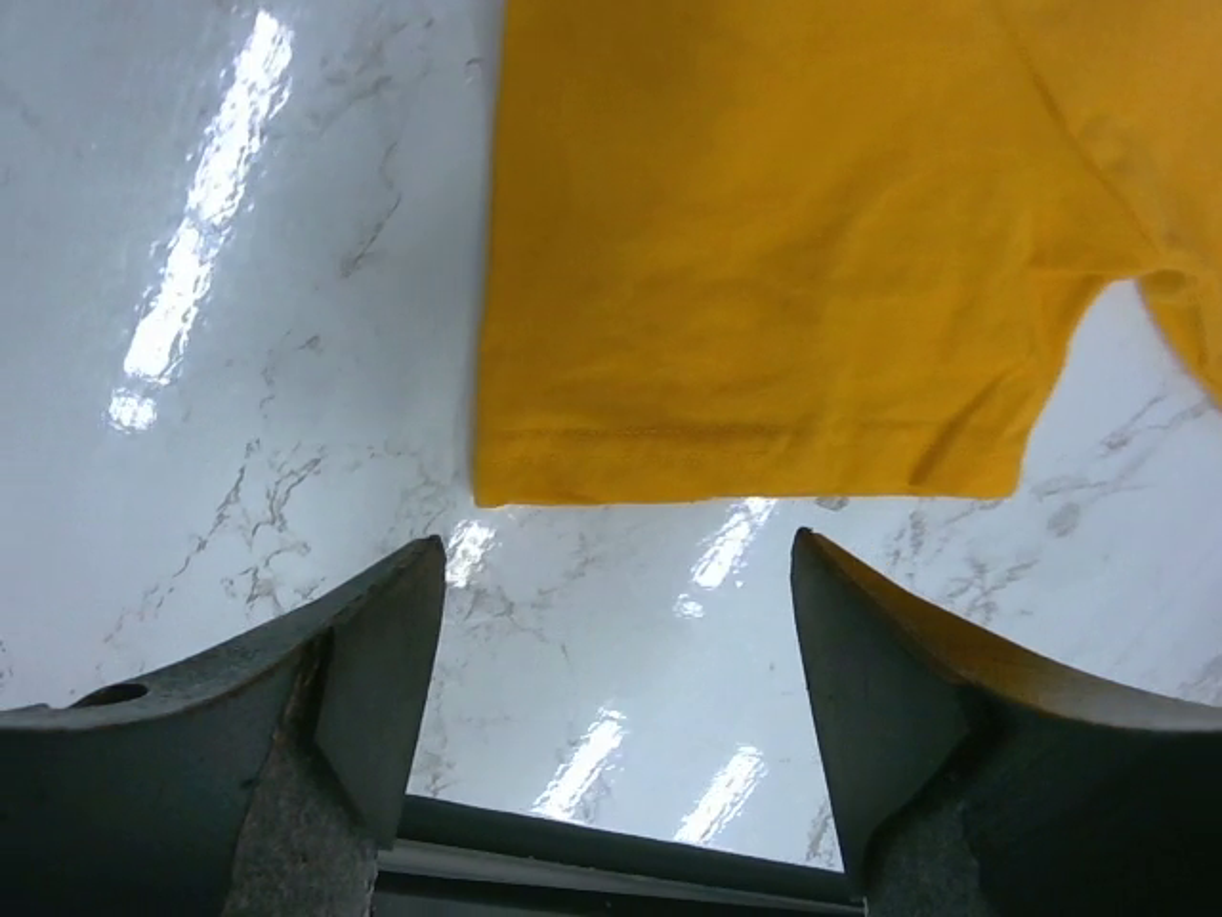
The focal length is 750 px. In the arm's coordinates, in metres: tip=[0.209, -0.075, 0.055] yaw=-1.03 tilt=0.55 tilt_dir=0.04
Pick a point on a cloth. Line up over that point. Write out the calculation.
Cloth: at (808, 237)
Going straight down, the gripper lands at: (564, 466)
Gap right in the picture ~ 0.061 m
Gap up in the picture ~ 0.055 m
Picture right, in the arm's axes = (cos(yaw), sin(yaw)) = (cos(-1.03), sin(-1.03)) = (0.515, -0.857)
Picture up, in the arm's axes = (-sin(yaw), cos(yaw)) = (0.857, 0.515)
Move = gap right * picture right + gap up * picture up = 0.061 * (0.515, -0.857) + 0.055 * (0.857, 0.515) = (0.079, -0.024) m
Target = tip + move = (0.209, -0.075) + (0.079, -0.024) = (0.288, -0.099) m
Distance to move = sqrt(0.079**2 + (-0.024)**2) = 0.083 m
Lined up before the move (within 0.02 m)? 0.083 >= 0.02, so no
